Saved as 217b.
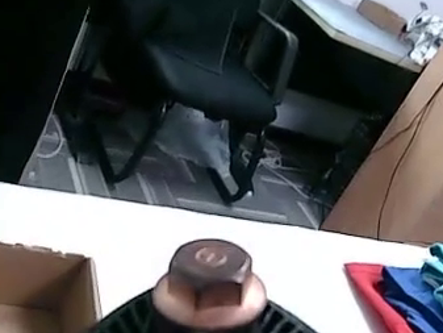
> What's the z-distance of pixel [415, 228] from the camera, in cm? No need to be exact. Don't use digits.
One hundred eighty-six centimetres.
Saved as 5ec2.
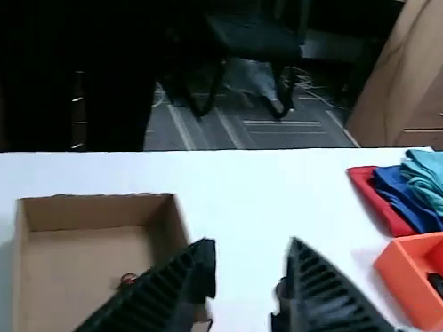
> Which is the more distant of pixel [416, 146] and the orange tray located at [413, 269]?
Pixel [416, 146].
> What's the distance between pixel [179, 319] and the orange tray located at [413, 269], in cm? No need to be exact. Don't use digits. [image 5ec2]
Forty-one centimetres.
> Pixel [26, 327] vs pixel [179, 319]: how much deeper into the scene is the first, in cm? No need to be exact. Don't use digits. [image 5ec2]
Twenty-four centimetres.
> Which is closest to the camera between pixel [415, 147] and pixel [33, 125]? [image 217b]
Pixel [33, 125].
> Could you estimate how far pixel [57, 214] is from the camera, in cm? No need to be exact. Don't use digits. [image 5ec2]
Forty centimetres.
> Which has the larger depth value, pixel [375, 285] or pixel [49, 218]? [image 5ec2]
Pixel [375, 285].
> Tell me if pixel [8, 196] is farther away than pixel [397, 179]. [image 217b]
No.
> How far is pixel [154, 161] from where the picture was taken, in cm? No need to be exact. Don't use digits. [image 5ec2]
Fifty-three centimetres.
